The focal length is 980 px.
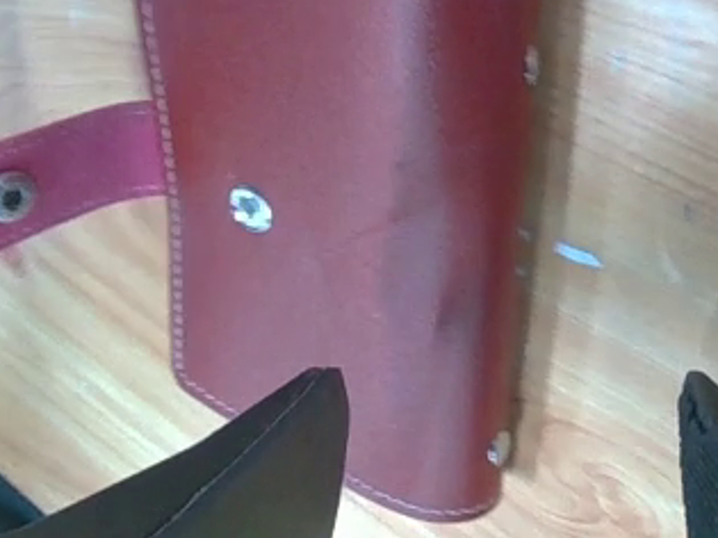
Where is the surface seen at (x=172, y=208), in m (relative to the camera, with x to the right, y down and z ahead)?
(-0.034, -0.012, 0.198)

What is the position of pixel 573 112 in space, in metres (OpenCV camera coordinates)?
(0.034, -0.025, 0.151)

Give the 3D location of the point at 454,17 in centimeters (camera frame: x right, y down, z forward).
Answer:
(1.4, -3.5, 13.7)

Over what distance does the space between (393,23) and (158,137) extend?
0.067 metres

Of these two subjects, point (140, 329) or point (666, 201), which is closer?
point (666, 201)

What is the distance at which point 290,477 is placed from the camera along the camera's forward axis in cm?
12.0

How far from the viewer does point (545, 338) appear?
6.84 inches

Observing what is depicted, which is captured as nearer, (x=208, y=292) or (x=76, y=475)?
(x=208, y=292)

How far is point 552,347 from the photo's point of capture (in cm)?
17.4

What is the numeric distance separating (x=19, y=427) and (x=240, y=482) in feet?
0.903

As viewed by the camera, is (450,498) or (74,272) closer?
(450,498)

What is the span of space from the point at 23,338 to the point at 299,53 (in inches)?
7.88

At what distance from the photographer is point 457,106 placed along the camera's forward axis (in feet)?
0.472

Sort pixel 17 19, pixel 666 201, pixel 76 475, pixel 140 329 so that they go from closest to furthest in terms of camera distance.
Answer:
pixel 666 201
pixel 17 19
pixel 140 329
pixel 76 475

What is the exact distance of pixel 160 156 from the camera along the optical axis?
0.194 metres

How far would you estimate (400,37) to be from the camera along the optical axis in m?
0.141

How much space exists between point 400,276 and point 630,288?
0.125 feet

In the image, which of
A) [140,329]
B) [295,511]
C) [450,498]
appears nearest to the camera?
[295,511]

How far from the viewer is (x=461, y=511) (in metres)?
0.184

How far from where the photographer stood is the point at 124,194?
0.661 ft

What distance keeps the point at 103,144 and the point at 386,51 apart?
0.237 feet

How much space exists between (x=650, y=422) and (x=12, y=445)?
26.5 cm

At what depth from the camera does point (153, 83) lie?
186 mm
